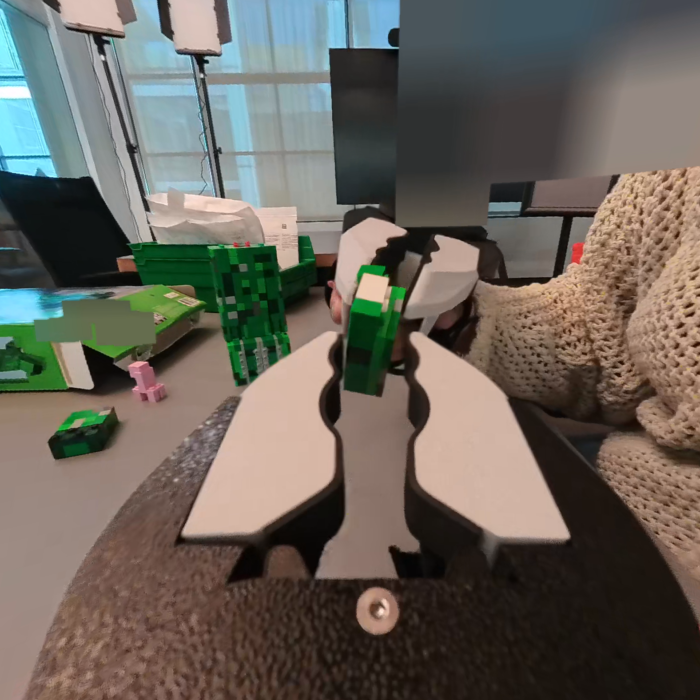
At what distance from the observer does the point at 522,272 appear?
377.7cm

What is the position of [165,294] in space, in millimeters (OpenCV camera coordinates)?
(-275, -83, 564)

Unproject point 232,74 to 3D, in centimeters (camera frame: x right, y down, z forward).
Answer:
(-115.9, -275.5, 378.1)

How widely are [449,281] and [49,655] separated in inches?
6.09

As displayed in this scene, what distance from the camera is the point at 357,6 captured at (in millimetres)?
3508

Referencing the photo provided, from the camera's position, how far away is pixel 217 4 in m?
1.771

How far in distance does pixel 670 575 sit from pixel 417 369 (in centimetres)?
6.8

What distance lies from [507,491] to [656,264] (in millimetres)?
274

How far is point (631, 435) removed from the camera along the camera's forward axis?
0.263m

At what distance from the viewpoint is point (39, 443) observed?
0.321m

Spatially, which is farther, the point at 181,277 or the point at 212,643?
the point at 181,277

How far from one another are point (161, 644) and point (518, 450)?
70 mm

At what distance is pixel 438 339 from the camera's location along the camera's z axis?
22.1 cm

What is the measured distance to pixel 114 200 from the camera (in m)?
3.919

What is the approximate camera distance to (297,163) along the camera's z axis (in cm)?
403.7

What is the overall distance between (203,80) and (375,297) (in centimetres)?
221.8

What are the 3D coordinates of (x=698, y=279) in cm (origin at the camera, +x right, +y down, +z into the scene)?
(19.2, -3.9, 18.5)

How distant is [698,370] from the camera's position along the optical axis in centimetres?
16.8
